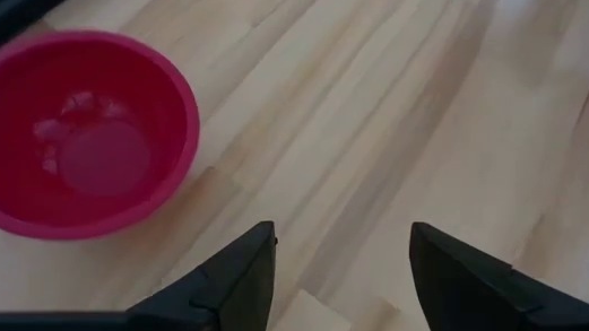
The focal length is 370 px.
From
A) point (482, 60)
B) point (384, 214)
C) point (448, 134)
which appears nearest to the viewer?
point (384, 214)

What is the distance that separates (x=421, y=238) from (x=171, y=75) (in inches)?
6.89

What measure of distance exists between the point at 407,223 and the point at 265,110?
0.448ft

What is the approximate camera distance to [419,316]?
24.4 cm

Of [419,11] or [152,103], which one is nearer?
[152,103]

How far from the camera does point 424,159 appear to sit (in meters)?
0.289

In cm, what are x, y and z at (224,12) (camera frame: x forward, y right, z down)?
(30.5, -5.6, -12.4)

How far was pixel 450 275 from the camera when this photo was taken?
0.259 ft

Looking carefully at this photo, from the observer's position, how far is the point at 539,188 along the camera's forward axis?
298 millimetres

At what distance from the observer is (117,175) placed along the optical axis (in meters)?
0.238

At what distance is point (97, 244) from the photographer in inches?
8.94

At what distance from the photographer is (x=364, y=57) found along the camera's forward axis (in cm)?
31.5

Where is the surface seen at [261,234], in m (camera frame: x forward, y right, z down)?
(0.095, -0.008, 0.018)

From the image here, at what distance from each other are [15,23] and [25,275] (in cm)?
17.2

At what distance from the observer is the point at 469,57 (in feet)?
1.107

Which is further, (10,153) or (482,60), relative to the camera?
(482,60)

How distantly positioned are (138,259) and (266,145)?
0.369ft
